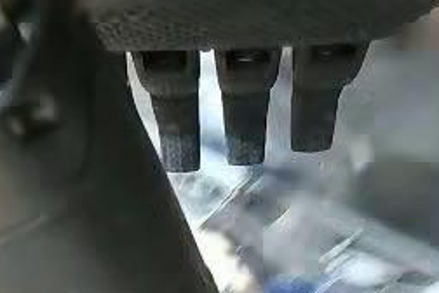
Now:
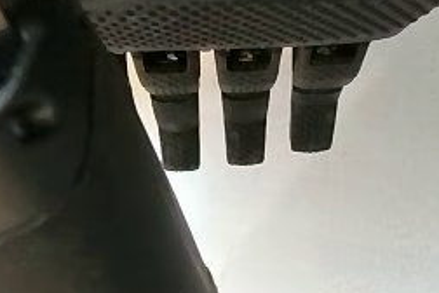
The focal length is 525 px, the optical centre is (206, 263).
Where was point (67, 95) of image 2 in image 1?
on the gripper
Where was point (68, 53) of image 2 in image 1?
on the gripper
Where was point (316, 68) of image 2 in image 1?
on the gripper
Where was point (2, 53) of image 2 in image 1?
on the gripper
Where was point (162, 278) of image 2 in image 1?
on the gripper
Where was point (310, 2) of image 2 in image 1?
on the gripper
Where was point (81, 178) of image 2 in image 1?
on the gripper
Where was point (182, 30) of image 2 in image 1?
on the gripper
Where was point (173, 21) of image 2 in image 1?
on the gripper
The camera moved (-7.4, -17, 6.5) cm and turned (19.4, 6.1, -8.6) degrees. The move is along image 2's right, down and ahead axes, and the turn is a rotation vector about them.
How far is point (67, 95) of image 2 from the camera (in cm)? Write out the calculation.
Match in image 1: it moves with the camera, so can't triangulate
Depth by eye ≈ 5.2 cm
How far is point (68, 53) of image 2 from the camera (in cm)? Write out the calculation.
Match in image 1: it moves with the camera, so can't triangulate
Depth by eye ≈ 5.2 cm
